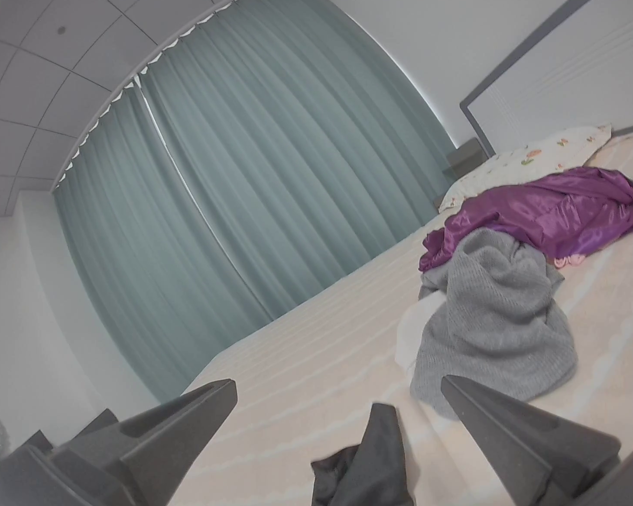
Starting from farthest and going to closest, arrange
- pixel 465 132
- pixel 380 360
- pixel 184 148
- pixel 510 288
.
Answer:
pixel 184 148 > pixel 465 132 > pixel 380 360 > pixel 510 288

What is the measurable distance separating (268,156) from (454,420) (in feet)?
5.060

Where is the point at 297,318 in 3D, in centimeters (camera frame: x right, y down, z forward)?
(-8.3, 27.2, 90.7)

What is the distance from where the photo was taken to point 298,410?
0.303 m

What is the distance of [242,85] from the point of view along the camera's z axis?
4.514 ft

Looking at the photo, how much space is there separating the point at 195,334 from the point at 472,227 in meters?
1.877

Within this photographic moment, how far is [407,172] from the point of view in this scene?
4.481 feet

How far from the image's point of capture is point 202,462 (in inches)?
10.93

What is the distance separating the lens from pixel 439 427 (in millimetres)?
149

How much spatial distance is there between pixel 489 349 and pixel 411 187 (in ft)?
4.655

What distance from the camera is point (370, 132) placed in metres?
1.349

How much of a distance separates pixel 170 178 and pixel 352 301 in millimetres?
1602

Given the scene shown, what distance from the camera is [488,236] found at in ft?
0.660

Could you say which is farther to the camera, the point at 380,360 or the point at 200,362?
the point at 200,362

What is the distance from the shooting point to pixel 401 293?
1.617 feet

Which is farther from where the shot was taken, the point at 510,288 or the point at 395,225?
the point at 395,225

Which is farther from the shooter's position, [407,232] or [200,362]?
[200,362]

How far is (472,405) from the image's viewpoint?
0.186 ft

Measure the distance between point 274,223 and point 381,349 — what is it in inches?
47.97

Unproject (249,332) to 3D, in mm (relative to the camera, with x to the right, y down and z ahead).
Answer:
(-487, 560, 1524)

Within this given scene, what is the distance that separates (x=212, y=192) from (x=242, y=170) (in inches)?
10.23

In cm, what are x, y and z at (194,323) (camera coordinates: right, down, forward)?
(-94.2, 52.1, 156.5)

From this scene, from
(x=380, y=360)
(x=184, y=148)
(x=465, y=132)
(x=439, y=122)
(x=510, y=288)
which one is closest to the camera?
(x=510, y=288)
